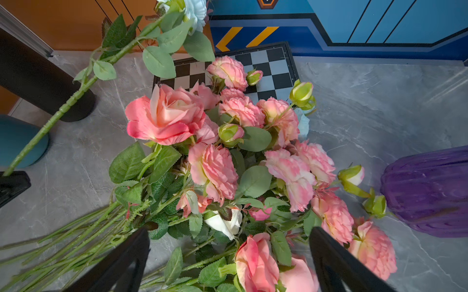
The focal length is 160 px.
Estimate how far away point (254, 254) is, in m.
0.195
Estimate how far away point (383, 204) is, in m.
0.237
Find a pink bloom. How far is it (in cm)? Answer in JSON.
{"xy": [286, 166], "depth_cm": 18.9}
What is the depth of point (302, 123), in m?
0.250
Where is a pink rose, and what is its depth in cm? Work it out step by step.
Position in the image: (166, 119)
Edges: (157, 143), (171, 88)
Apparent span = √((171 − 157)² + (143 − 88)²) = 57 px
Real span ≈ 5.3 cm
Distance from the camera = focal length × real span / apparent span = 160 × 5.3 / 57 = 14.9 cm
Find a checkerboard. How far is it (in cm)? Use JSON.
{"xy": [268, 58], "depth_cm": 36.2}
